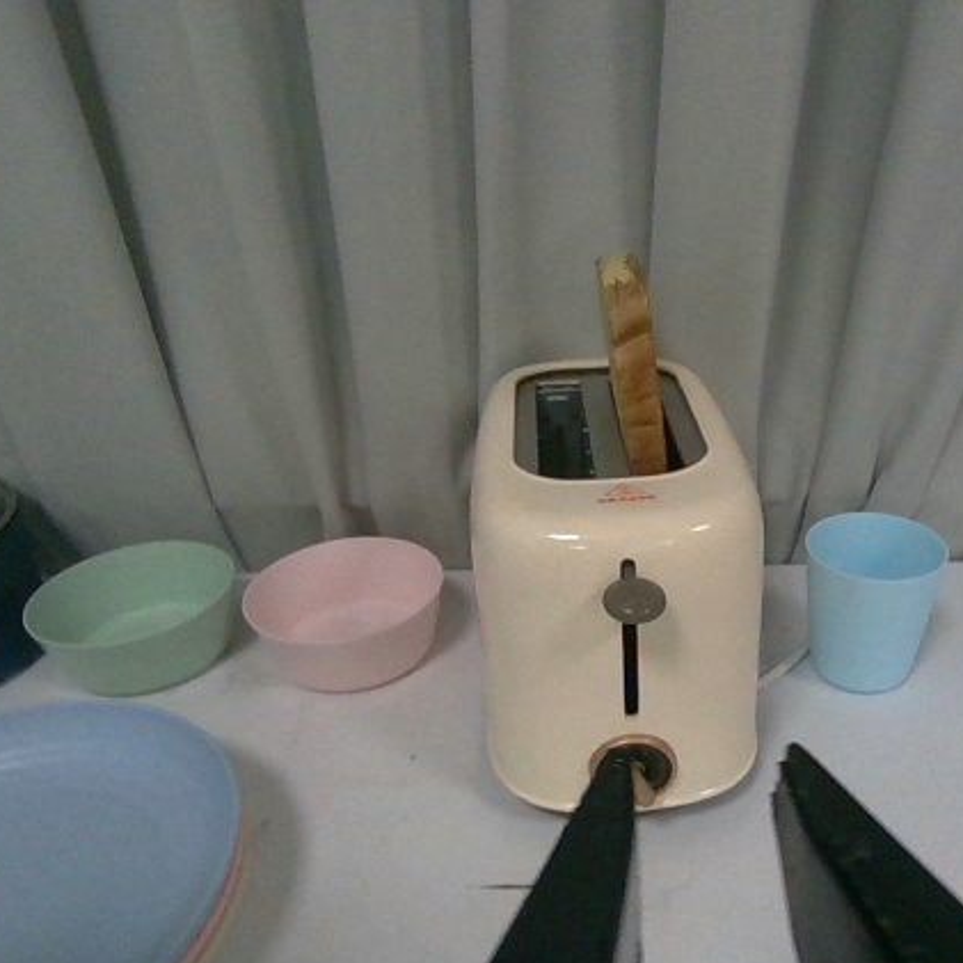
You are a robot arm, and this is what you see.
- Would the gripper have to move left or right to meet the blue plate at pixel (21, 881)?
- Left
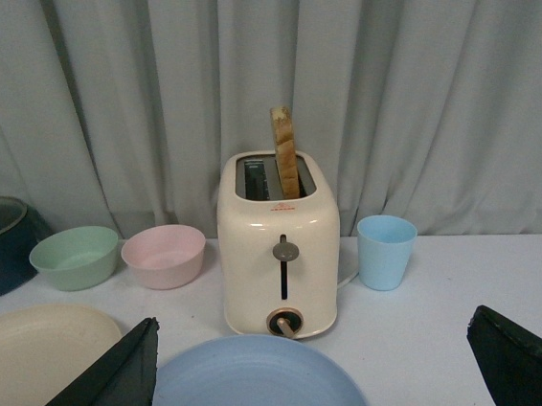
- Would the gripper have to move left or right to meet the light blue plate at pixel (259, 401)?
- Left
